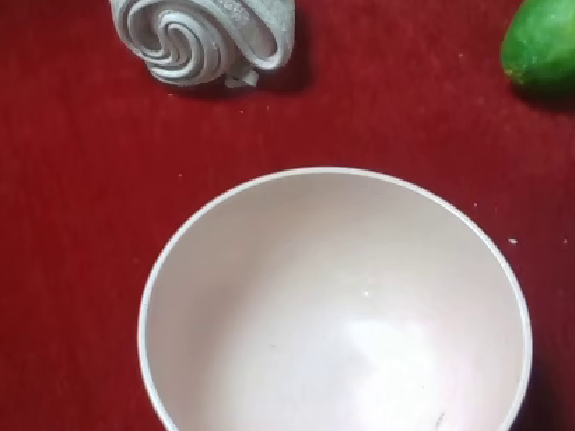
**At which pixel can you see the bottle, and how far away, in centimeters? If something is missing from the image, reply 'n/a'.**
n/a

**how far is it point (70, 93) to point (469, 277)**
24.7 centimeters

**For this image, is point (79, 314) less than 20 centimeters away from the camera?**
No

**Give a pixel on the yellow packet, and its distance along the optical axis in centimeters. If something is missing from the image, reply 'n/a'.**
n/a

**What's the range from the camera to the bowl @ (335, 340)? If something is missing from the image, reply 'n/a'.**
37.2 centimeters

